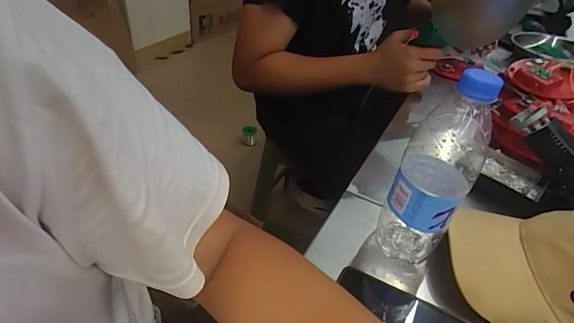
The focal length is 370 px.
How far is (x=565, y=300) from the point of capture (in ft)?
1.103

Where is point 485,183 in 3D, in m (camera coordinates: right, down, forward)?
(0.260, 0.029, 0.482)

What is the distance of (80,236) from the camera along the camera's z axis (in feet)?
0.728

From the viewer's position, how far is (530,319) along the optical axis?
0.345 meters

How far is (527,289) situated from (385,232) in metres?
0.144

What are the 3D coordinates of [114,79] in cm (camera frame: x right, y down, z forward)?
(-10.6, -5.1, 22.4)

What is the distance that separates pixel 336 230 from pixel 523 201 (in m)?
0.243

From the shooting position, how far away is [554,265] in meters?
0.346

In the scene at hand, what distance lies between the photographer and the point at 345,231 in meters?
0.432

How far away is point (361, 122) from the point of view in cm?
77.4

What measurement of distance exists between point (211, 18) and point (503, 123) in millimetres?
2043

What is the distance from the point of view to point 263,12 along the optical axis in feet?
2.306

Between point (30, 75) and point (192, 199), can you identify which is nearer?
point (30, 75)

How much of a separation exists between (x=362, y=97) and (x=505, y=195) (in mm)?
336

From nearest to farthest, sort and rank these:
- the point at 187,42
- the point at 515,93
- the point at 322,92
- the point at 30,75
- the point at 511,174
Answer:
the point at 30,75, the point at 511,174, the point at 515,93, the point at 322,92, the point at 187,42

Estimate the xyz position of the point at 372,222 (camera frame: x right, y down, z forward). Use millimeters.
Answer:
(102, 74, 440)

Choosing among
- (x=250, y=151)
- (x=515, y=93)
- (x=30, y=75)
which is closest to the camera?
(x=30, y=75)

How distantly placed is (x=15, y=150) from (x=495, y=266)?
1.345 feet

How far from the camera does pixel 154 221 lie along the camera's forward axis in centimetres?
23.2

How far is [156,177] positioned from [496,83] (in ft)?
0.873

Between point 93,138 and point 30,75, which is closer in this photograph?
point 30,75

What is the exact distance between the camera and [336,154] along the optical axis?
35.82 inches

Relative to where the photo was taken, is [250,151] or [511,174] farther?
[250,151]
